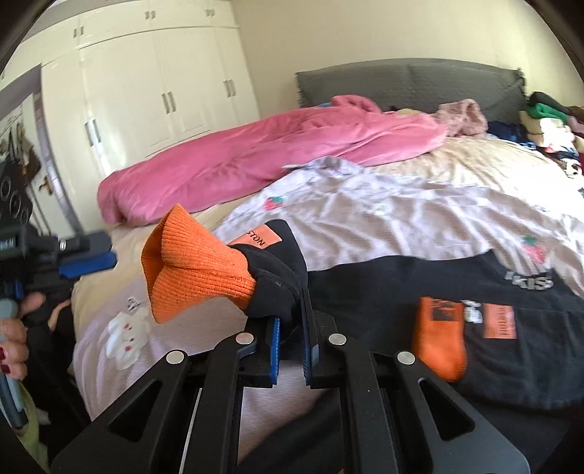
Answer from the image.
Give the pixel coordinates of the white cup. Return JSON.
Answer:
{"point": null}
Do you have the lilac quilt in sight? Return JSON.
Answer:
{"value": true}
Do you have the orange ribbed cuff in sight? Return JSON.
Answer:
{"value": true}
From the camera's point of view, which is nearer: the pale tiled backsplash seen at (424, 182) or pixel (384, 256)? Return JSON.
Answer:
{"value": null}
